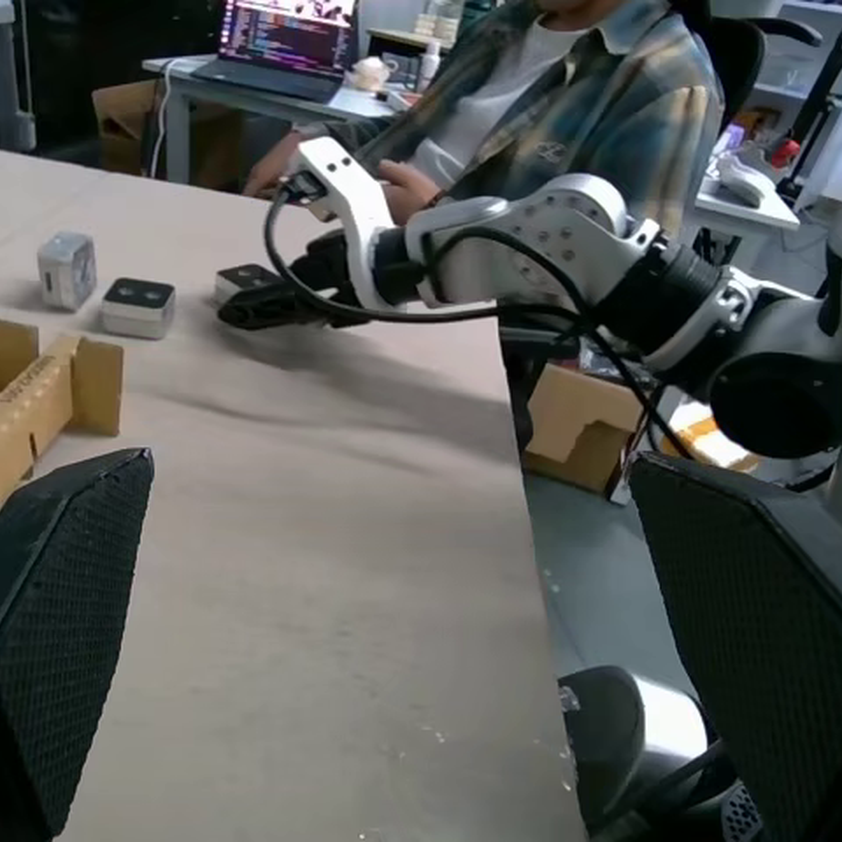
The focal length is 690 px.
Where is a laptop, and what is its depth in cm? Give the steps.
Position in the image: (278, 48)
Opposite edges: (220, 50), (355, 50)
Apparent span = 355 - 220 = 135 px
Actual span ≈ 30.6 cm
Distance from the camera = focal length * actual span / apparent span = 690 * 30.6 / 135 = 156.4 cm
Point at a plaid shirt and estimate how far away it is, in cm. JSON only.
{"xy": [625, 113], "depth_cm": 80.7}
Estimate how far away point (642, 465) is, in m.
0.098
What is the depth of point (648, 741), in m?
0.378
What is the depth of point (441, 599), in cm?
29.8
